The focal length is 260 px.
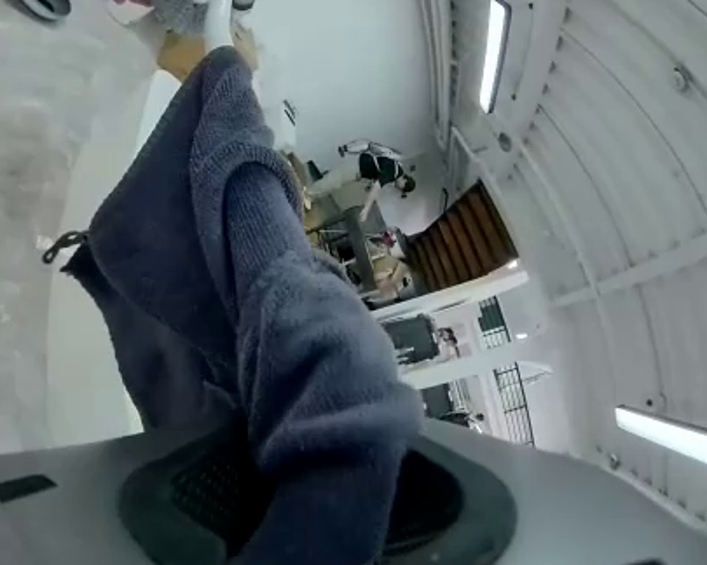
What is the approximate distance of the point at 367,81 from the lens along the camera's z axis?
2999mm

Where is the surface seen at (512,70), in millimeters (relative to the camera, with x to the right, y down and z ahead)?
(1546, -1954, 1918)

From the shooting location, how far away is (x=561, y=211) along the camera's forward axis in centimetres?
196.7

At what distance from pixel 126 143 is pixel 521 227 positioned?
11.366 ft

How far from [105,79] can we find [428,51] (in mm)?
3503

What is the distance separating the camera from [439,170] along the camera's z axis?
15.586 feet

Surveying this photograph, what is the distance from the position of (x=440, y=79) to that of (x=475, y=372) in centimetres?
359.9

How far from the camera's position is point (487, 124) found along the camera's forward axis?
112.98 inches

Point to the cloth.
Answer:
[267, 356]

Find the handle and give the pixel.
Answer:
[217,7]

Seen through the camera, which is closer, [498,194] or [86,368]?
[86,368]

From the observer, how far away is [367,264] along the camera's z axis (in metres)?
3.085

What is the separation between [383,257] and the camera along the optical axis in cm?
323.0

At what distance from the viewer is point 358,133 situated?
150.36 inches

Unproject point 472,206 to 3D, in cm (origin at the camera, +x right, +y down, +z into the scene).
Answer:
(180.7, -113.2, 380.3)

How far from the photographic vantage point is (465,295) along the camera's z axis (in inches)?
142.22

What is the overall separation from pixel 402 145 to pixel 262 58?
2.757 metres

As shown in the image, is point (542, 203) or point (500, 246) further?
point (500, 246)
